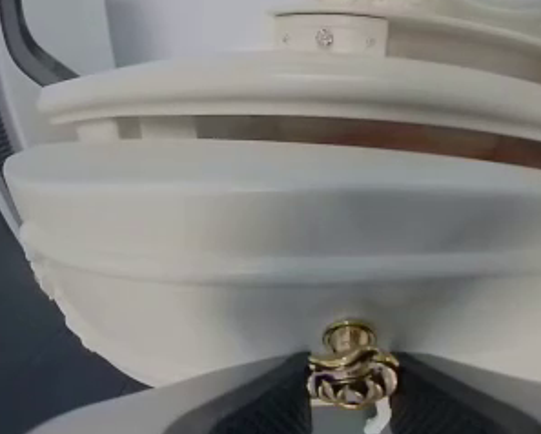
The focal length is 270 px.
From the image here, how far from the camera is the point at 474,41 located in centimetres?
30.9

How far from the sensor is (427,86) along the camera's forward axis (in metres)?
0.118

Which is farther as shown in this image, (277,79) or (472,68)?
(472,68)

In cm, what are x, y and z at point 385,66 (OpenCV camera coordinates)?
(5.6, -8.0, 12.4)

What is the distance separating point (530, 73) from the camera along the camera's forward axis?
12.15 inches

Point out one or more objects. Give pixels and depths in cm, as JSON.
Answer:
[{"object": "small gold knob", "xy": [350, 367], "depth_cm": 8.3}]

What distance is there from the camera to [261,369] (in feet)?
0.284

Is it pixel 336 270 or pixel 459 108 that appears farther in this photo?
pixel 459 108

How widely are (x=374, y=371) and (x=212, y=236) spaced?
2.77 inches

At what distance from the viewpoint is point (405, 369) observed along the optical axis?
3.04 inches

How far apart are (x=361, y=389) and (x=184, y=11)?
28.08 inches

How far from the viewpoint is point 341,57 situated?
0.133 metres

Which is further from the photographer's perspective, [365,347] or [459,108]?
[459,108]

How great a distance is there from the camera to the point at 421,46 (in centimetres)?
36.0

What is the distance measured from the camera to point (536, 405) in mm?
39

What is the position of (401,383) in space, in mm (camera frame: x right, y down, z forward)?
(43, 60, 80)

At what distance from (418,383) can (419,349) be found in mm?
21

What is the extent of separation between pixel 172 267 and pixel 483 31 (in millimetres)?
481
